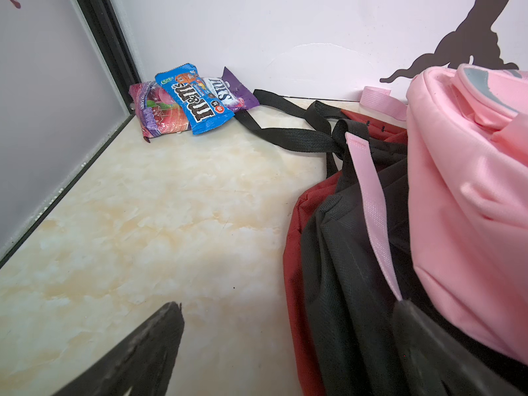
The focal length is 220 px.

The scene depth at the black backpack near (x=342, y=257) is 0.122 meters.
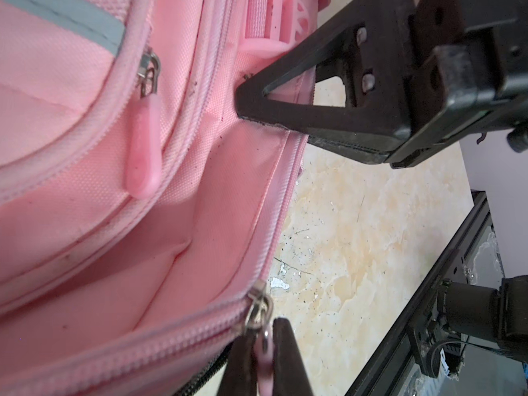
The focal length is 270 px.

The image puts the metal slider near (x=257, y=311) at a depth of 0.089 meters.
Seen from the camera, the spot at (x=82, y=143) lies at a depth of 0.080 meters.
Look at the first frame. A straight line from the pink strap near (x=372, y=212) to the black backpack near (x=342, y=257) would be 0.041 meters long.
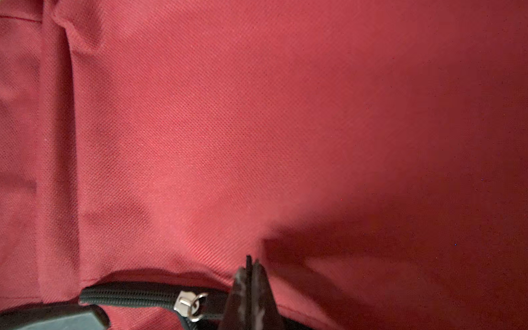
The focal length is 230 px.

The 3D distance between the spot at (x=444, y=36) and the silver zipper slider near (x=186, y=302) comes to 0.153 meters.
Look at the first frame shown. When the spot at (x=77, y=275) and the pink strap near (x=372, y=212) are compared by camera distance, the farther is the spot at (x=77, y=275).
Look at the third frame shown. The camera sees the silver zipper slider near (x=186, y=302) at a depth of 0.110 meters.
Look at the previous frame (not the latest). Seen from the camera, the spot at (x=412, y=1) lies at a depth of 0.114 meters.
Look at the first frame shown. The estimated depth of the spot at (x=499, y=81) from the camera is 0.183 meters.
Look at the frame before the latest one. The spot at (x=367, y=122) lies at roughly 0.113 meters from the camera.
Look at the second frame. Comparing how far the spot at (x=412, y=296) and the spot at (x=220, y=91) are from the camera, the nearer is the spot at (x=220, y=91).
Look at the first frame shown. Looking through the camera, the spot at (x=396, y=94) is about 0.403 meters away.
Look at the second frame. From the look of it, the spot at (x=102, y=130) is 0.083 meters from the camera.
